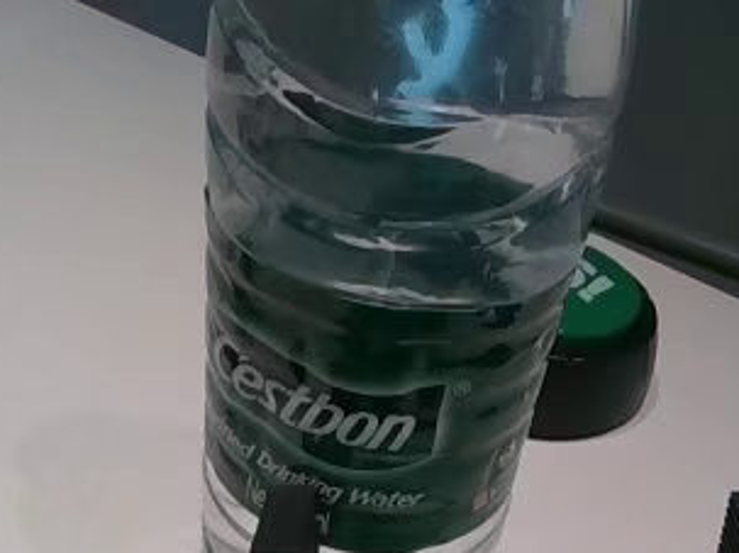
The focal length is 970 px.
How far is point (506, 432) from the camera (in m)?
0.160
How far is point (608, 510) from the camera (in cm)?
28.1
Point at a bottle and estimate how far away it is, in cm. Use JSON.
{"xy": [406, 242], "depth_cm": 12.8}
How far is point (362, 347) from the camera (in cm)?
13.8
